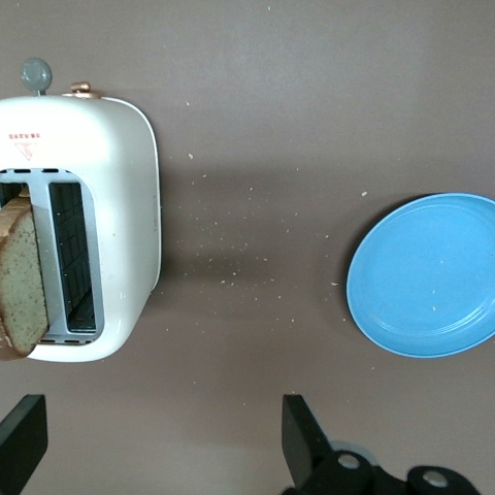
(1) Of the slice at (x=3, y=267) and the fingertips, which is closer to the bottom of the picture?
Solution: the fingertips
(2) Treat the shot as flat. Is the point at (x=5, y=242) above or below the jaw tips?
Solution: above
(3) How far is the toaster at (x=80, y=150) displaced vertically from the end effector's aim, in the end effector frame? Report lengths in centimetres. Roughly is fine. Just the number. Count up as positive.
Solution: 12
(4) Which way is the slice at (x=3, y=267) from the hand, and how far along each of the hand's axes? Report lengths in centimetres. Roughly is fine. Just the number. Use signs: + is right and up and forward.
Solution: [-11, 4, 10]
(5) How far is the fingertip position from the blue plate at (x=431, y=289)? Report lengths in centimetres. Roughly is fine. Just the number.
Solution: 42
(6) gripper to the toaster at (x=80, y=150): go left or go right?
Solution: left
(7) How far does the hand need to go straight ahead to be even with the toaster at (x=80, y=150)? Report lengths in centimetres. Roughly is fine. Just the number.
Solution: 14
